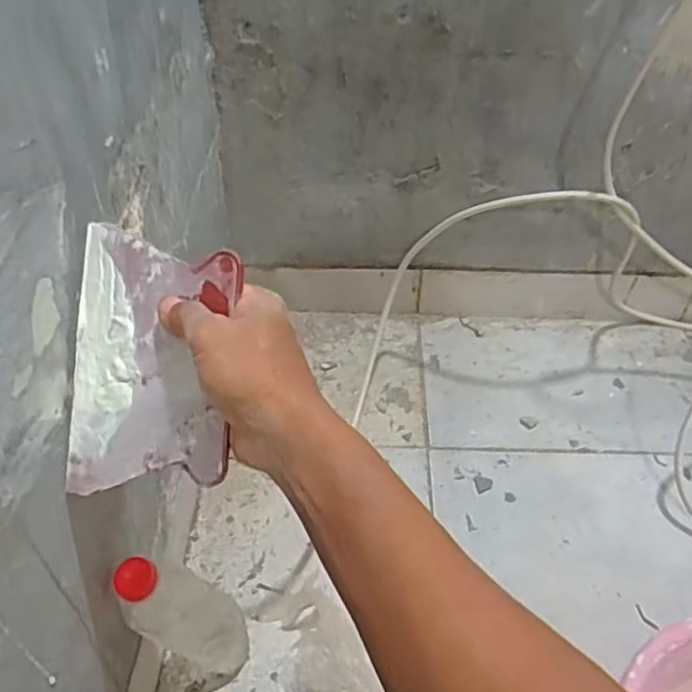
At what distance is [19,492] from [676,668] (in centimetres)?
56.2

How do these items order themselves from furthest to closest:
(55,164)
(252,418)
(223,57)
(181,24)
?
(223,57) → (181,24) → (55,164) → (252,418)

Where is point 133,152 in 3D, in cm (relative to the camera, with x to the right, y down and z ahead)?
(-17.3, -15.7, 54.2)

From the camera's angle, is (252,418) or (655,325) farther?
(655,325)

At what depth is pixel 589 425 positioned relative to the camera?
889 millimetres

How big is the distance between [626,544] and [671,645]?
0.563ft

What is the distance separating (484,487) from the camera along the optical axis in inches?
32.16

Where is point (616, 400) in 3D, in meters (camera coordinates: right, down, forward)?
(0.373, 0.075, 0.921)

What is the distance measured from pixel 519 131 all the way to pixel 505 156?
0.04 meters

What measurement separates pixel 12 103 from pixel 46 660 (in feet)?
1.08

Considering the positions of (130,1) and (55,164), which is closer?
(55,164)

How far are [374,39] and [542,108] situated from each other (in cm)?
21.7

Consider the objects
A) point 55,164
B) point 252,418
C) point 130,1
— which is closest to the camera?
point 252,418

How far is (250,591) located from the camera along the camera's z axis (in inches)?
28.44

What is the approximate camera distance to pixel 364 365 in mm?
966

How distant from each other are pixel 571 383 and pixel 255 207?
505 millimetres

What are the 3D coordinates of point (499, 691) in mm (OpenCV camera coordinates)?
(61, 138, 266)

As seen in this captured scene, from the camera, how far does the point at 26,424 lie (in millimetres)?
386

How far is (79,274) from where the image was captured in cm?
44.0

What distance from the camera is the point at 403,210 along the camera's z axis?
2.999 ft

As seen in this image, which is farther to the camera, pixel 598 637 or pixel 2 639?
pixel 598 637

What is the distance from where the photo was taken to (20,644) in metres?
0.38

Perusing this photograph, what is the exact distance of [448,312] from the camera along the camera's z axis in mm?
1037
